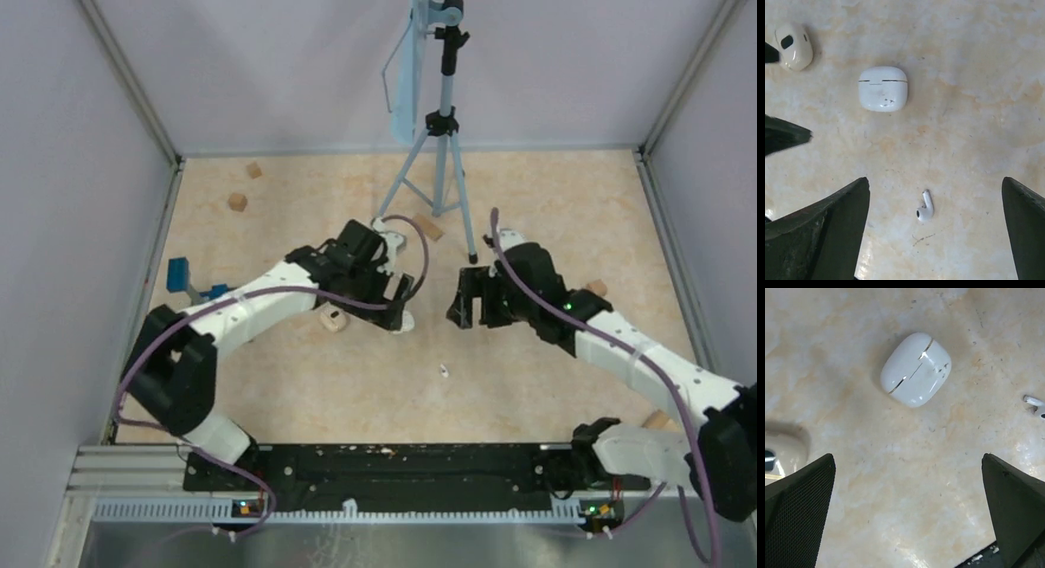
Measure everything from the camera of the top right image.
Prompt: Left or right of the gripper: the smooth white charging case at pixel column 883, row 89?
Response: left

Prompt: Distance the end effector must still advance to draw level with the tiny glossy white earbud at pixel column 925, row 207?
Response: about 50 mm

Prompt: How close are the fingertips to the cream oval case at pixel column 794, row 45, distance-wise?
Response: about 256 mm

Prompt: How far should the end effector advance along its axis to be level with the smooth white charging case at pixel column 883, row 89?
Response: about 127 mm

